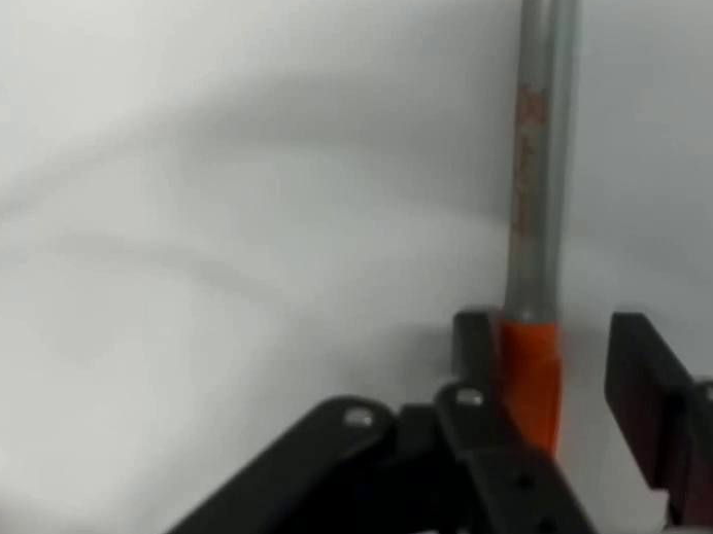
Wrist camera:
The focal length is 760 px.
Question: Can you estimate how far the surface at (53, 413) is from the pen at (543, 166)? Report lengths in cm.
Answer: 12cm

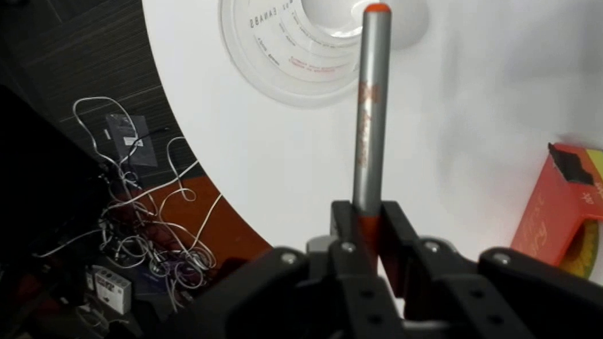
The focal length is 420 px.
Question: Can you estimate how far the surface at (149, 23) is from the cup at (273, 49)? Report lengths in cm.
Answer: 16cm

